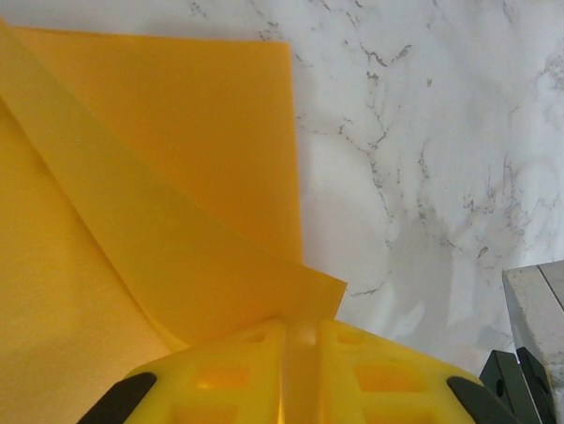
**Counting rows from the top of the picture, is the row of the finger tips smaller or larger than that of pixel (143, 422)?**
smaller

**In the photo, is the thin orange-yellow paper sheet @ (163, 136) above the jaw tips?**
yes

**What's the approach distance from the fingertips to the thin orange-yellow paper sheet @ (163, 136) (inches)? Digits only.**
0.6

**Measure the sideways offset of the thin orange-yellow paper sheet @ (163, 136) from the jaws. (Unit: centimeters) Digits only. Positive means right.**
-3.3

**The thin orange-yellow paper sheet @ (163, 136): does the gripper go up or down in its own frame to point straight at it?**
up

